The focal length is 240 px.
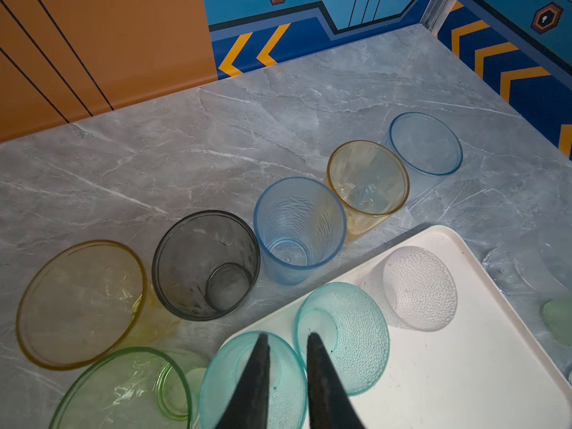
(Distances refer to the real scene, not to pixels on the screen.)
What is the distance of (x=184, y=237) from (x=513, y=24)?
769 millimetres

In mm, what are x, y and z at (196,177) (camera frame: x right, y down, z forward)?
(-140, -55, 381)

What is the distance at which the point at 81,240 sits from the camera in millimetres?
331

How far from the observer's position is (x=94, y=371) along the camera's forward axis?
0.158 m

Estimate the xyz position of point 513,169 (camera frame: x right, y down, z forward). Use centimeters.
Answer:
(42.4, -7.8, 43.9)

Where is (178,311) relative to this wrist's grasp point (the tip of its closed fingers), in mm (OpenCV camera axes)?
(-78, 16, 82)

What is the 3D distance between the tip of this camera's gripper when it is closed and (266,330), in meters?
0.223

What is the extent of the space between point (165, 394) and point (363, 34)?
29.55 inches

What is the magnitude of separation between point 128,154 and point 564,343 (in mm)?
679

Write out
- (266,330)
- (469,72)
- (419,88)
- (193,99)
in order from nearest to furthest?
(266,330) → (193,99) → (419,88) → (469,72)

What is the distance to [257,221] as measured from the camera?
207 mm

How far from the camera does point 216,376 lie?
183 millimetres

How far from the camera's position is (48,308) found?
7.15 inches

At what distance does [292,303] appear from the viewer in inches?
12.26

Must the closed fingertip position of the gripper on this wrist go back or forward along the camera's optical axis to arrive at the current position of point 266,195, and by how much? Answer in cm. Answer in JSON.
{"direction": "forward", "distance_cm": 12.2}

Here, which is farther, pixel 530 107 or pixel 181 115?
pixel 530 107

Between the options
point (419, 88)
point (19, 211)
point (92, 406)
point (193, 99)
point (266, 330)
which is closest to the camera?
point (92, 406)

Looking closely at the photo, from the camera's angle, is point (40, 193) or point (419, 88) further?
point (419, 88)

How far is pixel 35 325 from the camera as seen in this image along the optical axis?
6.75 inches

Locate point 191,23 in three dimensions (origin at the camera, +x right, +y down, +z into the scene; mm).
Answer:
(-157, -298, 396)

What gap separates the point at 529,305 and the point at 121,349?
0.496m

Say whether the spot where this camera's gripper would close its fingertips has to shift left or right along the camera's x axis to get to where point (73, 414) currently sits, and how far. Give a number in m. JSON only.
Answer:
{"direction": "left", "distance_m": 0.133}

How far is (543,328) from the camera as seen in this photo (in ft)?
1.085

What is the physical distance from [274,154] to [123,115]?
26.9 cm

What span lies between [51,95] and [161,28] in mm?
202

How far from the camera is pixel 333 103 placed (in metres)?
0.469

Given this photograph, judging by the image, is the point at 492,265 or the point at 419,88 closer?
the point at 492,265
